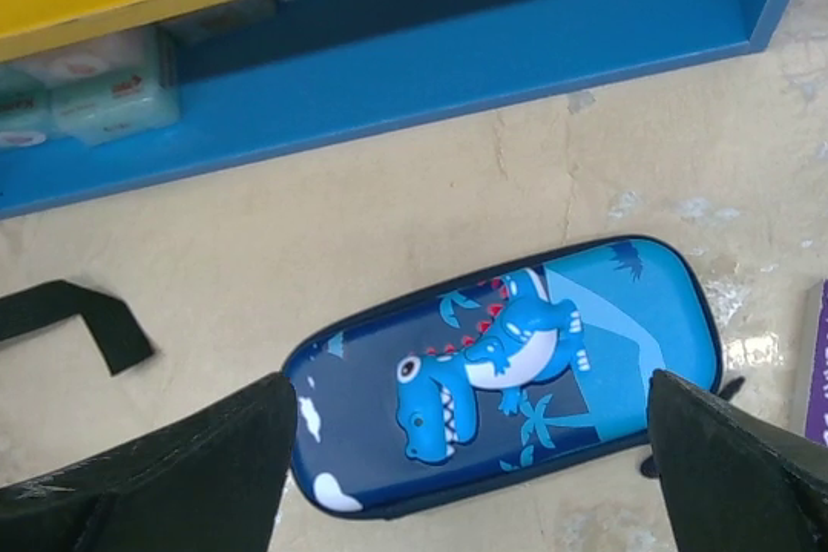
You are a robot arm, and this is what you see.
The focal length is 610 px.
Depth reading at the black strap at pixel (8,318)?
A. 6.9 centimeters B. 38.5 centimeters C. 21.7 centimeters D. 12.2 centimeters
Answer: B
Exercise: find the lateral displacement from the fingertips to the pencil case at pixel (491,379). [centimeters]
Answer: 0.9 centimeters right
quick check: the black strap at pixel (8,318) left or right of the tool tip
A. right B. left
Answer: B
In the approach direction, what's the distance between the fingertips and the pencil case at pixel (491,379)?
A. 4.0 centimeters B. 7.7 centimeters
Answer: B
